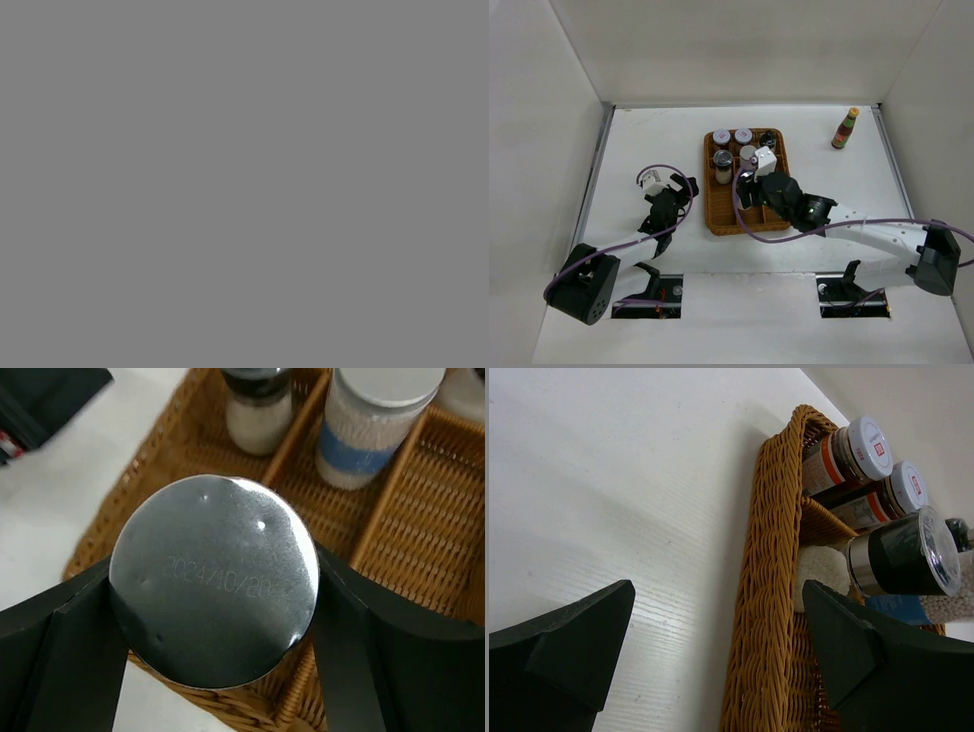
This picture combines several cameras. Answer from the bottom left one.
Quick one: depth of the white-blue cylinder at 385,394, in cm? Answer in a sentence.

In camera coordinates, the white-blue cylinder at 385,394 has a depth of 21 centimetres.

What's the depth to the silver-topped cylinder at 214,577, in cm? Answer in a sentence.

The range from the camera to the silver-topped cylinder at 214,577 is 10 centimetres.

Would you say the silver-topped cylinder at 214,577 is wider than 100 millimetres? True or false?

false

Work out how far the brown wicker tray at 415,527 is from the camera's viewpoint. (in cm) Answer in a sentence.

The range from the camera to the brown wicker tray at 415,527 is 33 centimetres.

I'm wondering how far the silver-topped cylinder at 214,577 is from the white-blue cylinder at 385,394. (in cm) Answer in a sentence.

The actual distance between the white-blue cylinder at 385,394 and the silver-topped cylinder at 214,577 is close to 16 centimetres.

